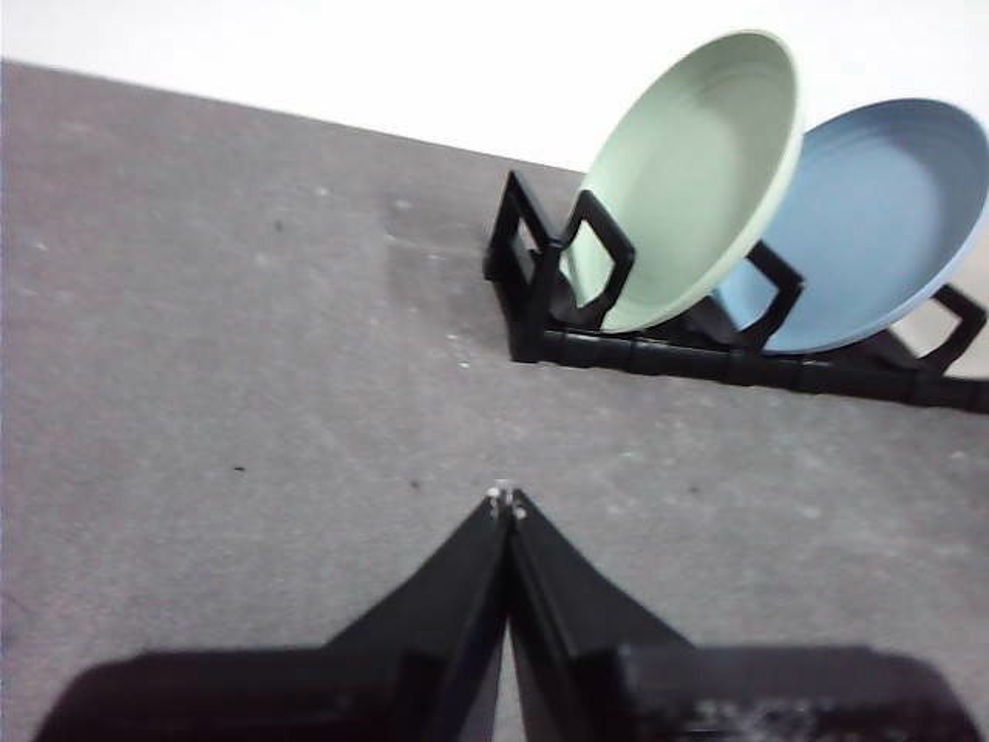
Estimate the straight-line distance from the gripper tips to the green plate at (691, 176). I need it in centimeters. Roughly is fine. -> approximately 38 centimeters
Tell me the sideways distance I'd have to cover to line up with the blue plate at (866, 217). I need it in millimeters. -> right: 246 millimeters
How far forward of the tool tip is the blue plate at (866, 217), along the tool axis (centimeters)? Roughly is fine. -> approximately 37 centimeters
